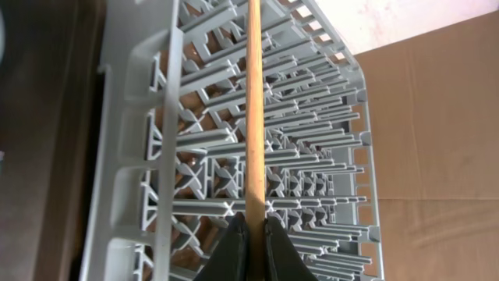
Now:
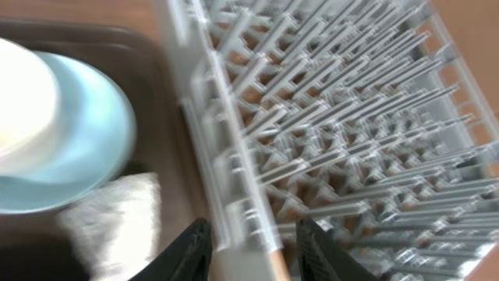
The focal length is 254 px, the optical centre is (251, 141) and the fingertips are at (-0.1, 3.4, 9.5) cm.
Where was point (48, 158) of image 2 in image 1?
out of view
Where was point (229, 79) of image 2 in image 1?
[181, 73]
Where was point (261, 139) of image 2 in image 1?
[185, 154]
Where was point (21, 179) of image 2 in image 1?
out of view
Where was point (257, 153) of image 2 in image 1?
[177, 170]
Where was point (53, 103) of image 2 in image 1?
out of view
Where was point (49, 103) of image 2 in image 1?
out of view
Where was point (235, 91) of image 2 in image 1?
[181, 90]
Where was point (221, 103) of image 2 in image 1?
[160, 96]
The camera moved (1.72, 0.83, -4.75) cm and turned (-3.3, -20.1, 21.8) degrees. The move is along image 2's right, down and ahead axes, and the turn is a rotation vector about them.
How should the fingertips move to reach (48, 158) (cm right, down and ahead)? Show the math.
In image 1: out of view, so can't triangulate
Depth ≈ 18.8 cm
Right of the camera ≈ -15.2 cm
Down from the camera ≈ 1.3 cm
From the fingertips = (right, down, depth) − fingertips = (-15.2, 1.3, 18.8) − (-0.1, 3.4, 9.5) = (-15.1, -2.1, 9.3) cm
Between the fingers? no
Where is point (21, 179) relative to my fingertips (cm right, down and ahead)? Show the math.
In image 1: out of view, so can't triangulate
Depth ≈ 19.3 cm
Right of the camera ≈ -17.7 cm
Down from the camera ≈ 2.9 cm
From the fingertips = (right, down, depth) − fingertips = (-17.7, 2.9, 19.3) − (-0.1, 3.4, 9.5) = (-17.6, -0.5, 9.8) cm
Between the fingers? no
